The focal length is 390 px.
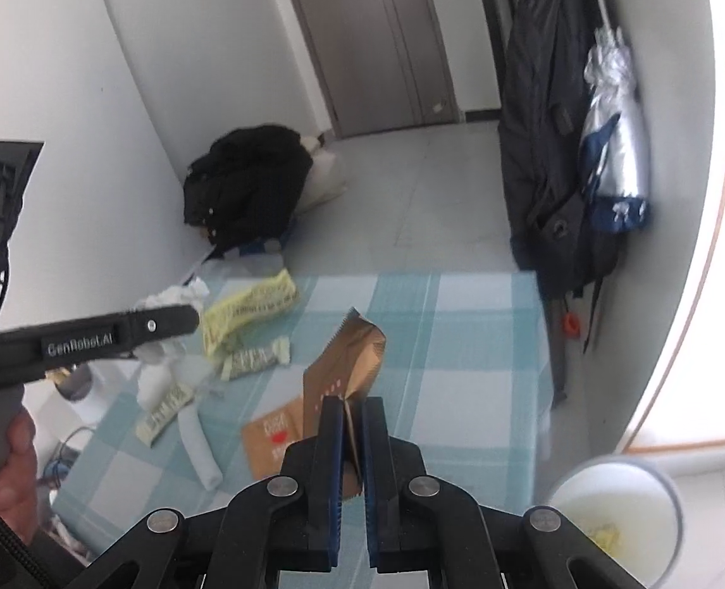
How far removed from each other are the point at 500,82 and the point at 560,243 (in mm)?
588

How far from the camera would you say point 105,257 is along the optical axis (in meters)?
1.010

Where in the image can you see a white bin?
[620,506]

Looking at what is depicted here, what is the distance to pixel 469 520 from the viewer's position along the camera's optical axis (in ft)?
0.218

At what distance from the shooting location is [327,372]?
0.427ft

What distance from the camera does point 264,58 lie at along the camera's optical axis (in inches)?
72.69

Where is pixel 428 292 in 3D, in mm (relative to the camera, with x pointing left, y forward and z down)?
(-68, 399, -2)

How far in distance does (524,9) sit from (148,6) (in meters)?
1.473

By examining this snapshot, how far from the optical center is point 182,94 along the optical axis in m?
1.299

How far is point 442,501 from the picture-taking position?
0.073 metres

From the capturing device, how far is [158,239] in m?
1.218

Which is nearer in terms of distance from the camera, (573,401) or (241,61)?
(573,401)

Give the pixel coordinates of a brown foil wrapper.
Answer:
(345, 359)

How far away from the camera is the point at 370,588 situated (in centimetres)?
19.6

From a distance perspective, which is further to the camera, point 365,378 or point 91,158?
point 91,158

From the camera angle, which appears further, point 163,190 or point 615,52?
point 163,190

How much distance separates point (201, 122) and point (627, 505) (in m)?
1.781

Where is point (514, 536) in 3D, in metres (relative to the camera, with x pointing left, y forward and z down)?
(-0.032, 0.066, 0.050)

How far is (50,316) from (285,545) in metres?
1.136

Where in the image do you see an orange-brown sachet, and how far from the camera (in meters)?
[274,436], 0.307 meters
